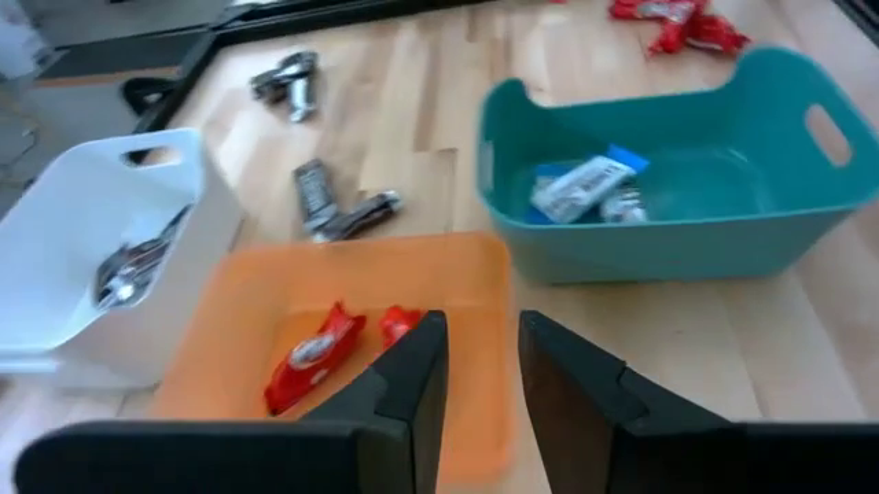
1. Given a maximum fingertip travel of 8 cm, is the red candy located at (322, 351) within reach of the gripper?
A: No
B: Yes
A: No
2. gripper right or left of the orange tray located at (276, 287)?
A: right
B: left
A: right
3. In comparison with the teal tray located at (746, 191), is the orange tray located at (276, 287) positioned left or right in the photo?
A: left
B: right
A: left
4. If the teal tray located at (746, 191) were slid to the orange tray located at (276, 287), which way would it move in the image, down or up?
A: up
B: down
B: down
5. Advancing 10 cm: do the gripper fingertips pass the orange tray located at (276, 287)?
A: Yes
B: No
B: No
